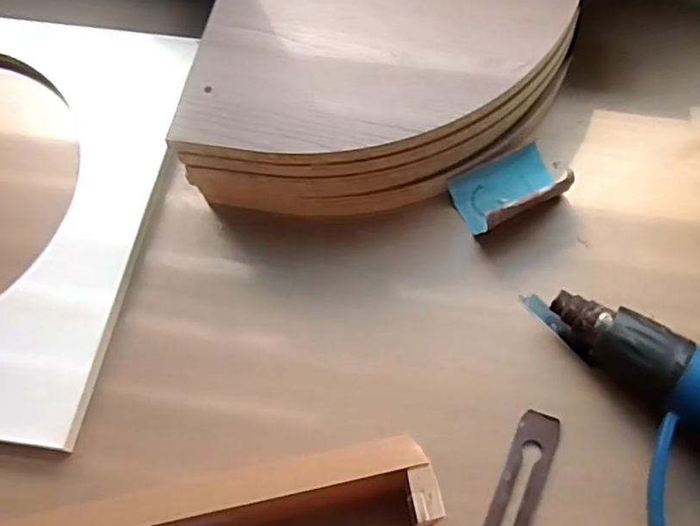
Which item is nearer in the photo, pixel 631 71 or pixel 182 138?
pixel 182 138

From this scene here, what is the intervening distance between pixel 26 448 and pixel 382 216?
40.0 cm

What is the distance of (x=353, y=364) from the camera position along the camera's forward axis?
0.611m

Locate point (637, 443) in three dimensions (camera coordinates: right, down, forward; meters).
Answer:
(0.260, 0.163, 0.549)

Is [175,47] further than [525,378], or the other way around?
[175,47]

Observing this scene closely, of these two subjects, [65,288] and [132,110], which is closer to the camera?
[65,288]

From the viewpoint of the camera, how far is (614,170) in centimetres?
68.0

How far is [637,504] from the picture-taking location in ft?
1.741

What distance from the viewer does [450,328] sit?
616 mm

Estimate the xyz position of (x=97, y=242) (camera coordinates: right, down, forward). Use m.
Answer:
(-0.253, -0.021, 0.661)

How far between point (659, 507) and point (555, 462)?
9.2 centimetres

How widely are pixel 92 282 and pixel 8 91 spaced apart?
415 mm

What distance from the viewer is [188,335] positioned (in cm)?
62.9

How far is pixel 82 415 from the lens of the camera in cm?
60.1

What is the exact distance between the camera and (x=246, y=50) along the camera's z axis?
0.642 m

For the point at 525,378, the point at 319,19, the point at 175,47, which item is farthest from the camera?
the point at 175,47

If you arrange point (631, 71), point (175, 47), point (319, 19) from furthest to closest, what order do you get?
point (175, 47) → point (631, 71) → point (319, 19)

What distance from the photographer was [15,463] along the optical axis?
584mm

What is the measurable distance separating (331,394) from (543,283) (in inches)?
9.45

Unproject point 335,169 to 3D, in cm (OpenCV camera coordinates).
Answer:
(-1.3, -8.9, 60.5)

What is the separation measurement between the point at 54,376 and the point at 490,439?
15.91 inches

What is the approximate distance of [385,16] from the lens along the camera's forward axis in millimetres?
649

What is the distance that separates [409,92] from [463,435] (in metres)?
0.328
